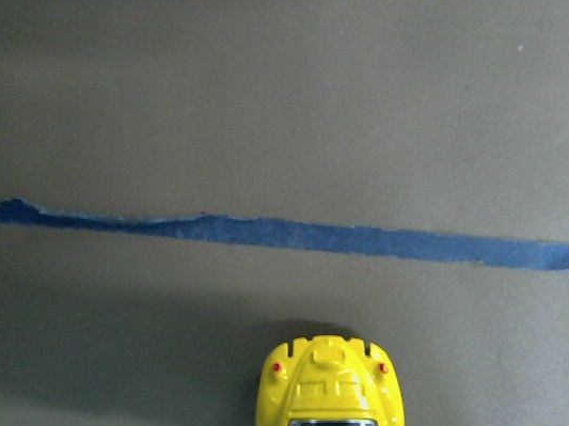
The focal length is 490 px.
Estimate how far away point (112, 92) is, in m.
0.164
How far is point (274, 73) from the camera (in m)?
0.161
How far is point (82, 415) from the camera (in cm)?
17.9
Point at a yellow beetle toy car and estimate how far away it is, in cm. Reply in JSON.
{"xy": [330, 413], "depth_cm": 14.3}
